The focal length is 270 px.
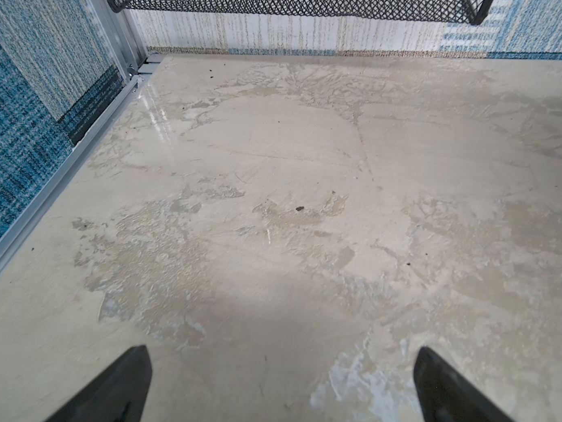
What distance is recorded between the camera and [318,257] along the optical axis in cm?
18.6

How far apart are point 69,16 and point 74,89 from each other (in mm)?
78

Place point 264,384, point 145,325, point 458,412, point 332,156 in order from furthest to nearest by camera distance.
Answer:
1. point 332,156
2. point 145,325
3. point 264,384
4. point 458,412

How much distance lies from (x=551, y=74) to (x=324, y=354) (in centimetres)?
39.3

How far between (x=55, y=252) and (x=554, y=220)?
1.189 ft

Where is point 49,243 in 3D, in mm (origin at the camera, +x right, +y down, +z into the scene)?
(-173, 22, 202)

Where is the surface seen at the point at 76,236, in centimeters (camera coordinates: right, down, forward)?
(-15.5, 1.8, 20.5)

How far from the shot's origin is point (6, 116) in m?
0.263

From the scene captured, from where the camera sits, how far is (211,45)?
0.396 m

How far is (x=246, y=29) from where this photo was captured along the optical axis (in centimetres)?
37.6

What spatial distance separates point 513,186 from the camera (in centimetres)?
21.7

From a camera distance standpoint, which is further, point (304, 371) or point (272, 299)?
point (272, 299)

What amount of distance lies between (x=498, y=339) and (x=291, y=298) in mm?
118

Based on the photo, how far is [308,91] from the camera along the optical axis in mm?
309

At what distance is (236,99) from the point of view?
305 mm

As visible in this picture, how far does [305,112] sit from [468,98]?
6.84 inches

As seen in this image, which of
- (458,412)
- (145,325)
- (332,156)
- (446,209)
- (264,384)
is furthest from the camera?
(332,156)

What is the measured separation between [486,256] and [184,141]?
26.4 centimetres

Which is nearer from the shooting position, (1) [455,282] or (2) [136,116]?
(1) [455,282]

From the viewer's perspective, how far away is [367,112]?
0.922 ft

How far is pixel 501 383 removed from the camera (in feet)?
0.467

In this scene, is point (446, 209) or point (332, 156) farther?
point (332, 156)

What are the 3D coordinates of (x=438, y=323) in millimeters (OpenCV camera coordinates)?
(91, 61, 159)
